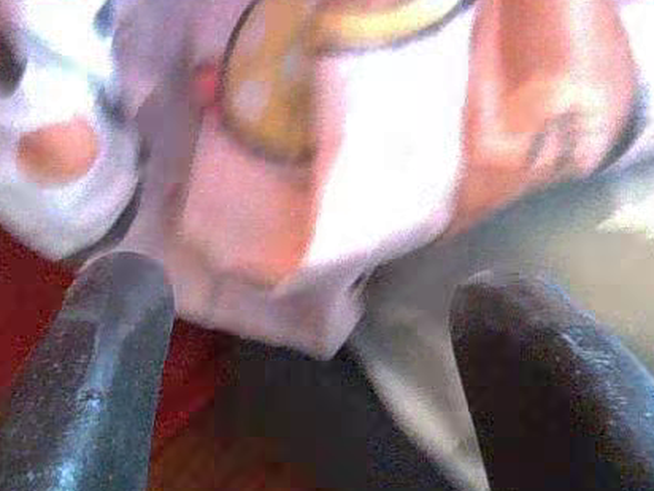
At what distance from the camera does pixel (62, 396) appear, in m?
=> About 0.060 meters.
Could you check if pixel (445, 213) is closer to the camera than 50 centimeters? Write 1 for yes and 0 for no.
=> 1
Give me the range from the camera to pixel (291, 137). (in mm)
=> About 204 millimeters.
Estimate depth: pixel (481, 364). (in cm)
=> About 9.6 centimeters.
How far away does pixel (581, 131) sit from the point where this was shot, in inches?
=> About 7.8 inches.
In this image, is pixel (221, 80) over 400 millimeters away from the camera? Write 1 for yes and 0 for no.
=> 0
